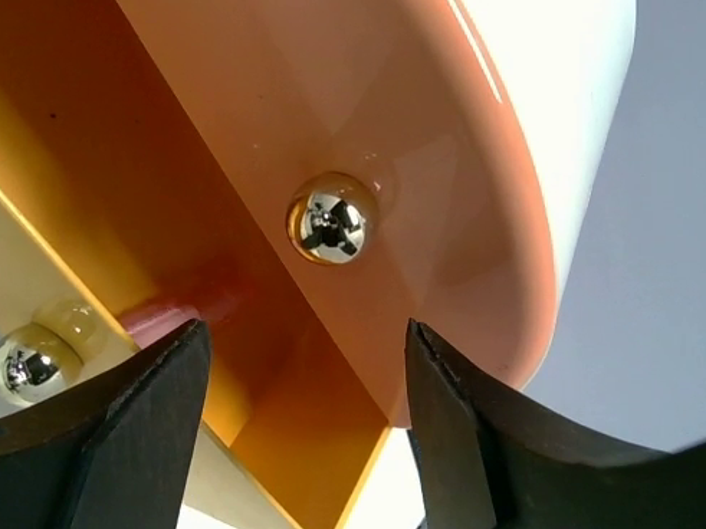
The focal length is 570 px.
Q1. Check whether the distance from the camera to pixel (319, 509) exceeds 10 centimeters.
Options: No | Yes
A1. Yes

Q2. Next, the distance between pixel (512, 413) and pixel (232, 278).
Options: 17.7 centimeters | 33.6 centimeters | 63.7 centimeters
A2. 17.7 centimeters

Q3. Can you tell me whether pixel (561, 39) or pixel (232, 278) is closer to the camera?
Options: pixel (561, 39) | pixel (232, 278)
A3. pixel (561, 39)

Q4. Depth reading at pixel (689, 214)?
Options: 17.2 centimeters | 7.9 centimeters | 37.2 centimeters
A4. 37.2 centimeters

Q5. Is pixel (229, 475) nearer the camera than pixel (512, 413) is?
Options: No | Yes
A5. No

Q6. distance from camera to pixel (35, 118)?
Options: 5.8 centimeters | 10.4 centimeters | 18.6 centimeters | 3.2 centimeters
A6. 18.6 centimeters

